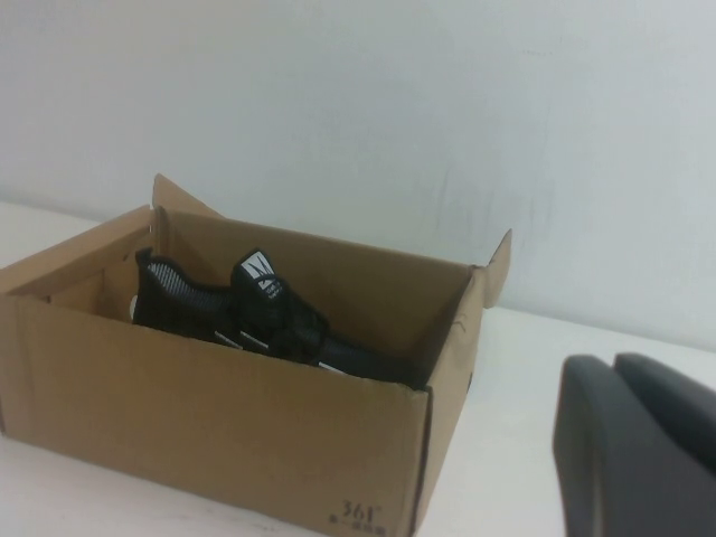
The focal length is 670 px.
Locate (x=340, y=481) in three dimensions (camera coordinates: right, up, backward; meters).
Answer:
(-0.005, -0.129, -0.423)

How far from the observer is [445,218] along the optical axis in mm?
790

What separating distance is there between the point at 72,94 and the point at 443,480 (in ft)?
2.333

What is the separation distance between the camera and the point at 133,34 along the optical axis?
32.87 inches

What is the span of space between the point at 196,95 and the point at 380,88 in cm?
24.0

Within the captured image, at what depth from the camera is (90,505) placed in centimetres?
45.3

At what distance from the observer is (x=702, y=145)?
66.7 cm

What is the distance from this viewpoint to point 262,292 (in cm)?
54.3

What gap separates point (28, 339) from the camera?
1.527 feet

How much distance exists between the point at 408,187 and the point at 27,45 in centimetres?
54.4

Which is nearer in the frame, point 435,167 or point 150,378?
point 150,378

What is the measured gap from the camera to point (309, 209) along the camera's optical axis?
33.36 inches

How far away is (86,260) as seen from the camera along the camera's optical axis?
1.827 feet

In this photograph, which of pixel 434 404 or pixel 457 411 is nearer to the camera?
pixel 434 404

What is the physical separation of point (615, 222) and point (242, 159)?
1.471ft

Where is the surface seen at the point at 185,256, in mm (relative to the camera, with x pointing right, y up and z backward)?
(-157, 19, -649)

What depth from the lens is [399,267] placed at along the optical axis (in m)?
0.589

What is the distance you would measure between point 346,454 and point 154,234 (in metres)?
0.330

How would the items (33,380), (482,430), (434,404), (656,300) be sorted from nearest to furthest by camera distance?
(434,404) → (33,380) → (482,430) → (656,300)

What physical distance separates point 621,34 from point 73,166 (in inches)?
28.19

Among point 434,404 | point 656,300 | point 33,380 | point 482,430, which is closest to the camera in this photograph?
point 434,404

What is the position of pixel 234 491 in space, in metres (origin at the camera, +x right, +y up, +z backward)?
(-0.077, -0.146, -0.458)

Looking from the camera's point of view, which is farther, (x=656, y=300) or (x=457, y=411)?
(x=656, y=300)
